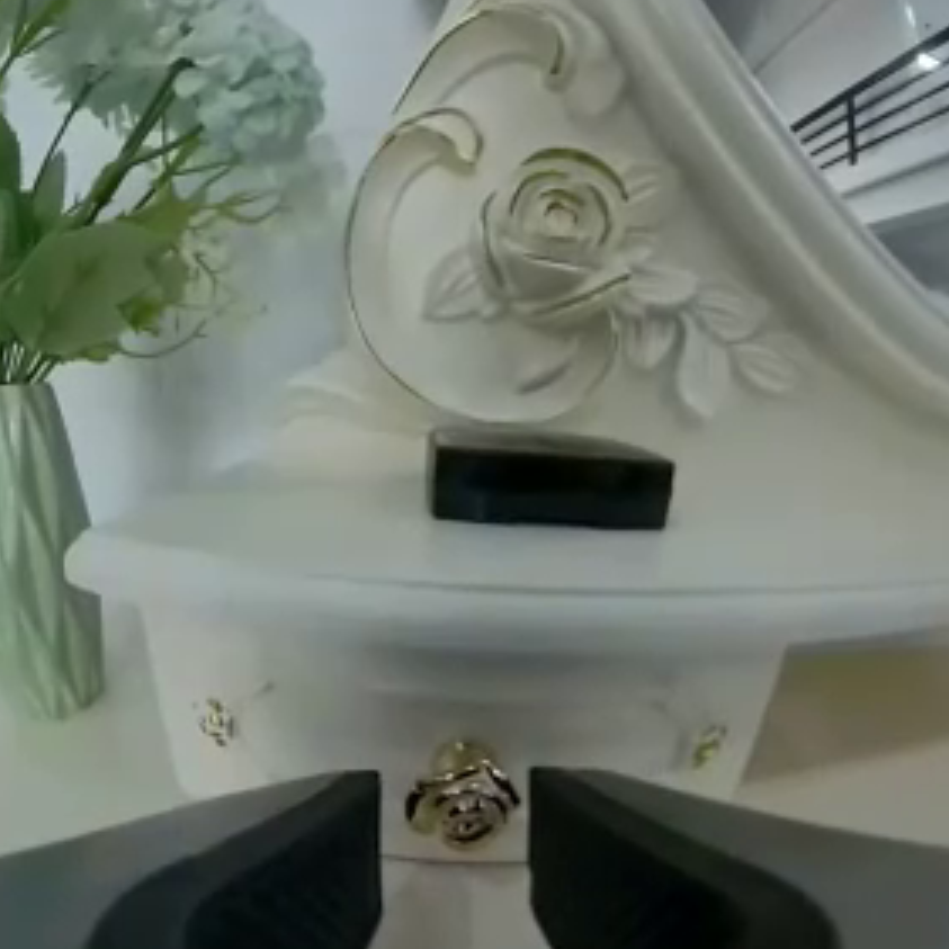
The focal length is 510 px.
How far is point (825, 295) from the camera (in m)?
0.185
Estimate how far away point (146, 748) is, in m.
0.154
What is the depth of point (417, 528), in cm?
12.5
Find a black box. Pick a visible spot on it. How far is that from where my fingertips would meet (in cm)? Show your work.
Where the fingertips would meet: pixel (482, 748), depth ≈ 11.0 cm
Black box: pixel (555, 481), depth ≈ 12.3 cm
Ahead = object depth - fingertip depth = 12.3 - 11.0 = 1.3 cm
Right of the fingertips ≈ 1.9 cm
Down from the fingertips ≈ -6.2 cm
Total distance = √(ahead² + right² + down²) = √(1.3² + 1.9² + (-6.2)²) = 6.6 cm
